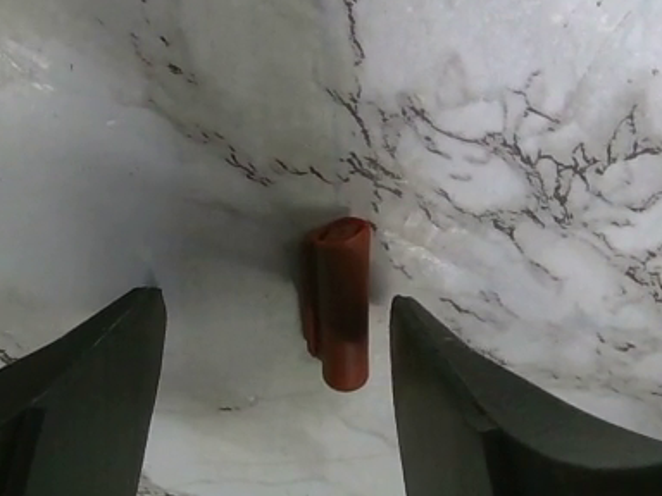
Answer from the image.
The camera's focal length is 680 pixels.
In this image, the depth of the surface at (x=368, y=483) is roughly 18.8 cm.
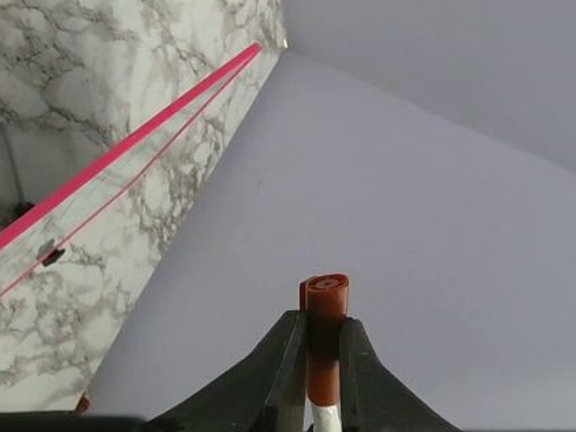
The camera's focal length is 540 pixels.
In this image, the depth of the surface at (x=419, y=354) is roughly 84.3 cm.
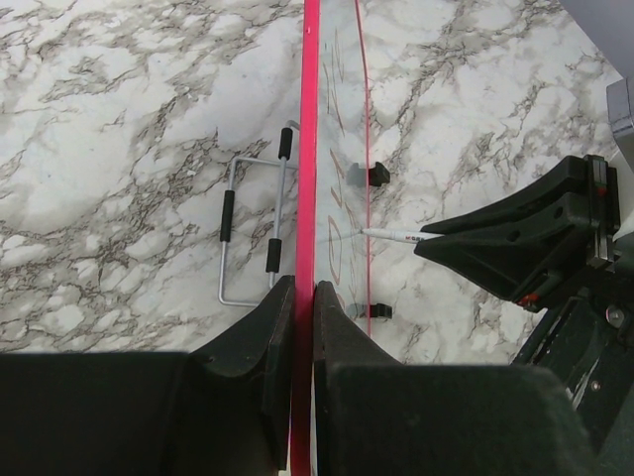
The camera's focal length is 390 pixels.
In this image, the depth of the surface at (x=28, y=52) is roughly 37.2 cm.
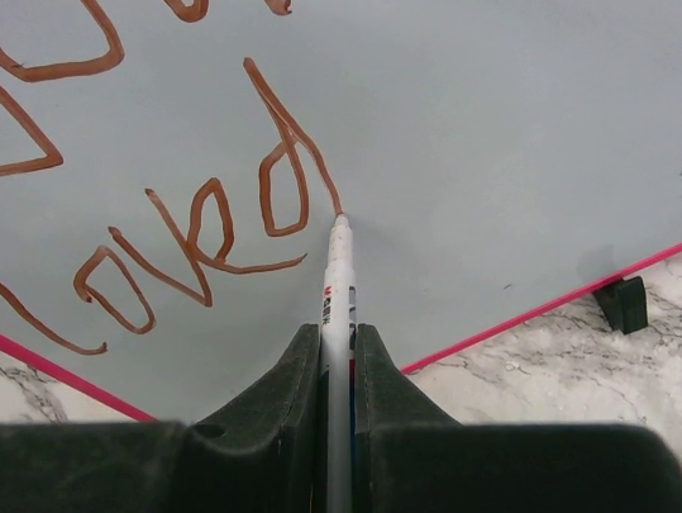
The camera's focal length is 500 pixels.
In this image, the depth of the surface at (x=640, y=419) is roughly 25.1 cm.
